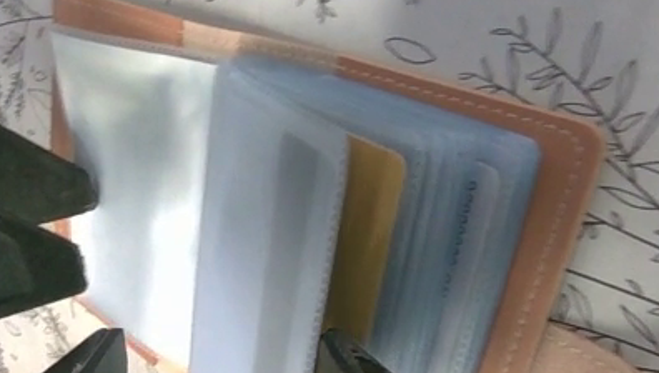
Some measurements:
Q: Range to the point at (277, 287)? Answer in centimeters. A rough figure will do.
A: 16
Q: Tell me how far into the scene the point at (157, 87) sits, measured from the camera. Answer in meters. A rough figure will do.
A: 0.18
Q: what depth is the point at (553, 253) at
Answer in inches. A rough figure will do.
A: 6
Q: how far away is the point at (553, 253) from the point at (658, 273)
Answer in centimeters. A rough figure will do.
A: 2
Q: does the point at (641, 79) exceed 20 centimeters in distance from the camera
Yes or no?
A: no
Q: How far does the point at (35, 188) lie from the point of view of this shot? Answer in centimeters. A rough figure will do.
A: 21
